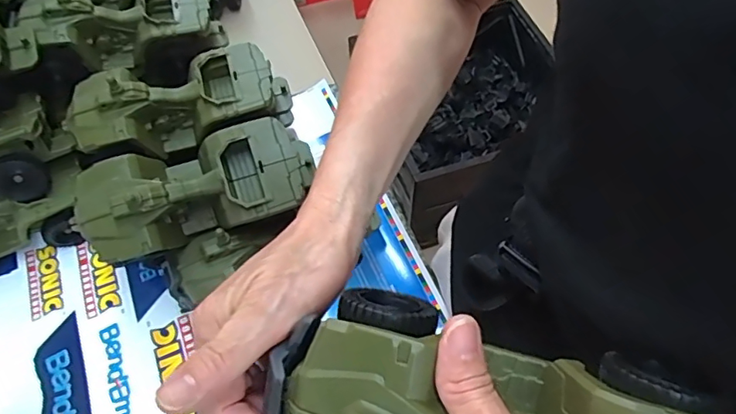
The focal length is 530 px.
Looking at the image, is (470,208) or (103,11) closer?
(470,208)

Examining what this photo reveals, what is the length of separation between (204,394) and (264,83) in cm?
31.3

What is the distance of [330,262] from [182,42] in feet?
1.194

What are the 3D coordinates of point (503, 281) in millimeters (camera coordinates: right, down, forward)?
(77, 43, 301)

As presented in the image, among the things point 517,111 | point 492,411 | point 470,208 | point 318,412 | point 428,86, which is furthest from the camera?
point 517,111

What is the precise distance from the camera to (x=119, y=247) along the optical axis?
1.326 ft

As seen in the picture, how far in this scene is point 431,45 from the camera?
32.1 centimetres

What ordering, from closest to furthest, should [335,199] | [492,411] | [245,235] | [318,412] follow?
[492,411] < [318,412] < [335,199] < [245,235]

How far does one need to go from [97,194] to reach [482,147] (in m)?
0.951

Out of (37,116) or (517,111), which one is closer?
(37,116)

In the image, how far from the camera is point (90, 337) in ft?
1.590

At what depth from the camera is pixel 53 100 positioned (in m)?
0.518

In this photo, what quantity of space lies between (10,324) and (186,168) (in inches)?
8.98

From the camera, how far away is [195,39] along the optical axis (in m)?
0.513

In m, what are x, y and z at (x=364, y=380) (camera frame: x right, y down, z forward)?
(-0.001, 0.065, 0.197)

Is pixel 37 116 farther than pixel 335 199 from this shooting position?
Yes

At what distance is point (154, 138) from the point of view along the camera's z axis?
0.475 m

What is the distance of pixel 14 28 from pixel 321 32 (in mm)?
1220

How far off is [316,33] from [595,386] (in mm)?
1555

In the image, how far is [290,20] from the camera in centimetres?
94.4

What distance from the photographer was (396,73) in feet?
0.998

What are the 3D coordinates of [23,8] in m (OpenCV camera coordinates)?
(-0.316, -0.182, 0.484)

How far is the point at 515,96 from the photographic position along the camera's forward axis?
126.3 centimetres
